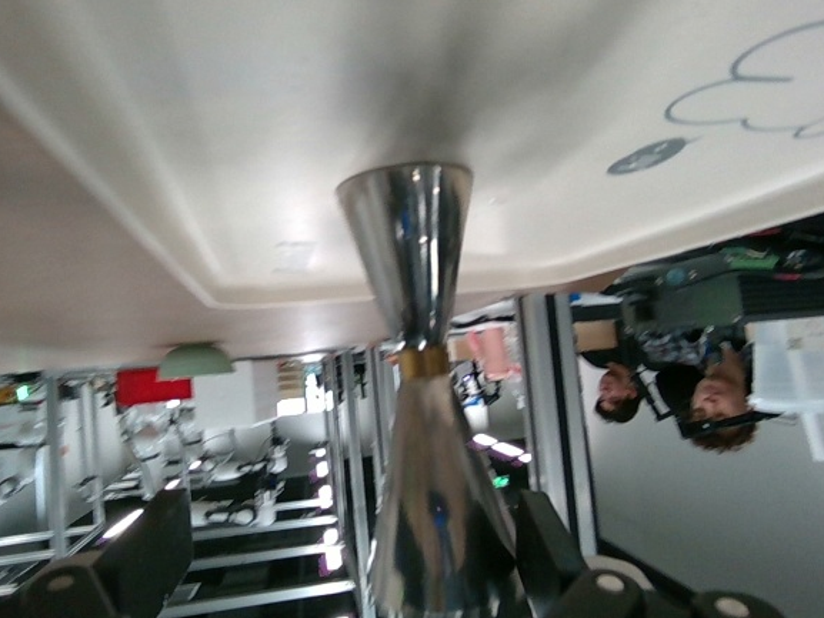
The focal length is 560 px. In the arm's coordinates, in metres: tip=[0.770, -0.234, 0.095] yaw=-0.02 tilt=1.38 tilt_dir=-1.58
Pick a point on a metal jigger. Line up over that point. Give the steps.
Metal jigger: pixel (443, 561)
Going straight down, the gripper lands at: (320, 202)
Gap right in the picture ≈ 0.025 m
Gap up in the picture ≈ 0.022 m, after correcting for the viewing angle (in raw pixels, the point is below the landing spot)
Picture right, in the arm's axes = (cos(yaw), sin(yaw)) = (cos(-0.02), sin(-0.02)) = (1.000, -0.020)
Picture up, in the arm's axes = (-sin(yaw), cos(yaw)) = (0.020, 1.000)
Move = gap right × picture right + gap up × picture up = 0.025 × (1.000, -0.020) + 0.022 × (0.020, 1.000) = (0.025, 0.021) m
New position = tip + move = (0.770, -0.234) + (0.025, 0.021) = (0.795, -0.213) m
Length of the move = √(0.025² + 0.021²) = 0.033 m
Lined up before moving (within 0.02 m)? 0.033 ≥ 0.02, so no
